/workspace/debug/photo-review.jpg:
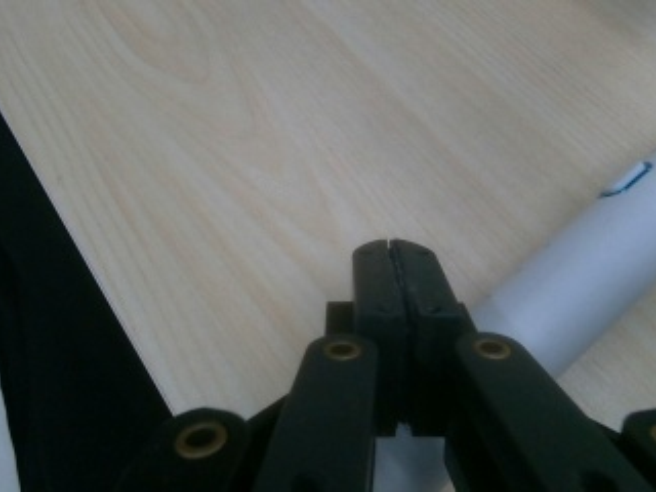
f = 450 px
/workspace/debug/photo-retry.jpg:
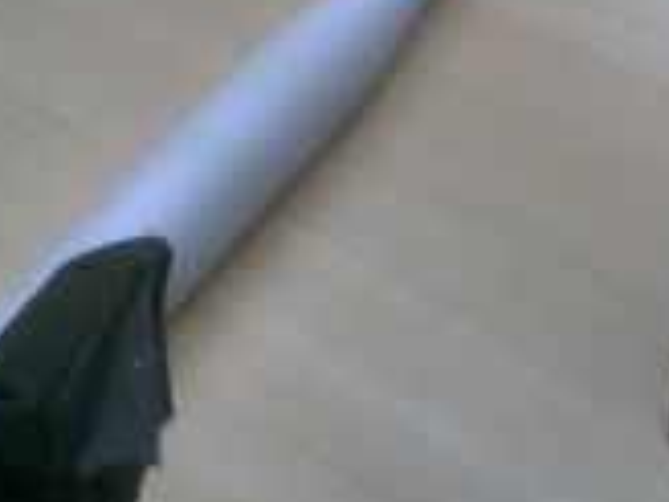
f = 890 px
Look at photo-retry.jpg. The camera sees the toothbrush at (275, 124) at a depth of 182mm.
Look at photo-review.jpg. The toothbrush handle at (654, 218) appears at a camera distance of 114mm.
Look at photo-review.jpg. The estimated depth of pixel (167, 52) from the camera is 163mm.
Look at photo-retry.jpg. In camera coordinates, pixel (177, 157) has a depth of 176mm.
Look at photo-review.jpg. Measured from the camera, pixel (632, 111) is 138mm away.
